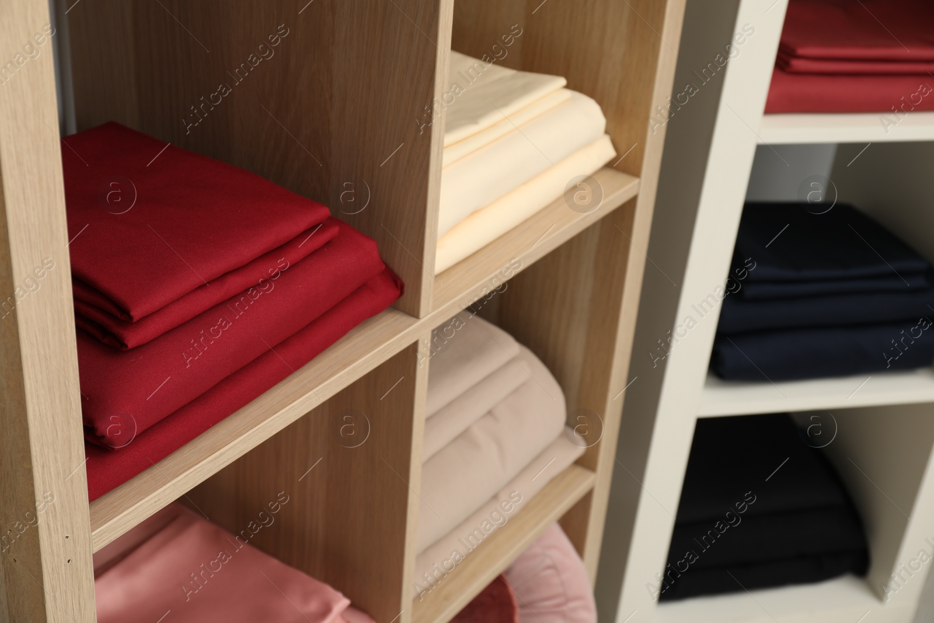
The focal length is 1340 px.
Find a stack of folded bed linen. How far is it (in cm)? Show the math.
Position in the image: (196, 291)
Endpoints: (90, 493), (278, 188)
Apparent size = √((278 - 90)² + (493 - 188)²) = 358 px
Real size ≈ 26.7 cm
Depth = focal length · real size / apparent size = 1340 · 26.7 / 358 = 99.9 cm
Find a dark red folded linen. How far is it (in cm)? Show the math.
Position in the image: (236, 389)
Endpoints: (88, 487), (399, 282)
Apparent size = √((399 - 88)² + (487 - 282)²) = 372 px
Real size ≈ 27.6 cm
Depth = focal length · real size / apparent size = 1340 · 27.6 / 372 = 99.4 cm
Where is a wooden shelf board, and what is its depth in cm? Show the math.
Position in the image: (341, 366)
Endpoints: (94, 531), (628, 176)
Apparent size = √((628 - 94)² + (531 - 176)²) = 641 px
Real size ≈ 50.2 cm
Depth = focal length · real size / apparent size = 1340 · 50.2 / 641 = 104.9 cm
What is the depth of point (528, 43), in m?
1.45
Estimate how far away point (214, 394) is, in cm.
98.6
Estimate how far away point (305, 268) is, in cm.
104.8
